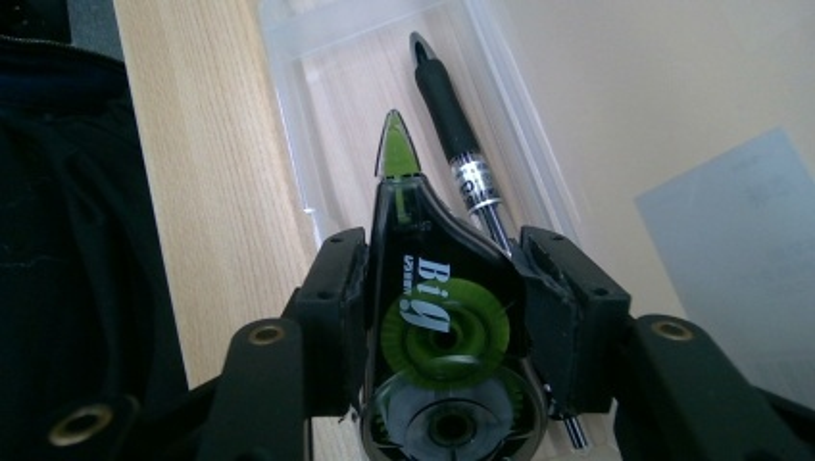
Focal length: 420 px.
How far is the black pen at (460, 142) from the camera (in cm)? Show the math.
True size ≈ 1.1 cm
Opposite edges: (444, 149), (475, 137)
Size in the image = √((475 - 444)² + (149 - 137)²) = 33 px
Depth = focal length × true size / size in the image = 420 × 1.1 / 33 = 14.0 cm
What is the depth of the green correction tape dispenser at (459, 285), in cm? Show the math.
True size ≈ 3.0 cm
Opposite edges: (371, 285), (521, 285)
Size in the image = 521 - 371 = 150 px
Depth = focal length × true size / size in the image = 420 × 3.0 / 150 = 8.4 cm
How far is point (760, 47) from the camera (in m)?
0.14
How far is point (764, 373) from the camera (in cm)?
12.0
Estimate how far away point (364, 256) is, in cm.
9.1
